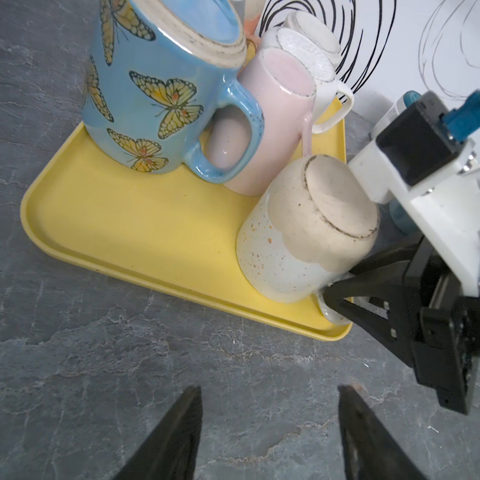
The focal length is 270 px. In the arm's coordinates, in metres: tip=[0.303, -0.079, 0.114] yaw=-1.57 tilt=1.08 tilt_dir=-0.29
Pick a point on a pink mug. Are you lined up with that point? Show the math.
Pink mug: at (276, 117)
Going straight down, the gripper lands at: (188, 407)
Gap right in the picture ≈ 0.017 m
Gap up in the picture ≈ 0.180 m
Picture right, in the arm's axes = (cos(yaw), sin(yaw)) = (cos(-1.57), sin(-1.57)) = (0.001, -1.000)
Picture up, in the arm's axes = (-sin(yaw), cos(yaw)) = (1.000, 0.001)
Move = gap right · picture right + gap up · picture up = 0.017 · (0.001, -1.000) + 0.180 · (1.000, 0.001) = (0.180, -0.017) m
Target = tip + move = (0.303, -0.079) + (0.180, -0.017) = (0.483, -0.096) m
Distance to move = √(0.180² + (-0.017)²) = 0.181 m
Lined up (within 0.02 m)? 0.181 ≥ 0.02, so no
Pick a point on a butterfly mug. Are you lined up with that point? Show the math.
Butterfly mug: at (146, 95)
Going straight down, the gripper lands at: (188, 407)
Gap right in the picture ≈ -0.070 m
Gap up in the picture ≈ 0.151 m
Picture right, in the arm's axes = (cos(yaw), sin(yaw)) = (cos(-1.57), sin(-1.57)) = (0.001, -1.000)
Picture up, in the arm's axes = (-sin(yaw), cos(yaw)) = (1.000, 0.001)
Move = gap right · picture right + gap up · picture up = -0.070 · (0.001, -1.000) + 0.151 · (1.000, 0.001) = (0.151, 0.070) m
Target = tip + move = (0.303, -0.079) + (0.151, 0.070) = (0.454, -0.009) m
Distance to move = √(0.151² + 0.070²) = 0.166 m
Lined up (within 0.02 m)? 0.166 ≥ 0.02, so no
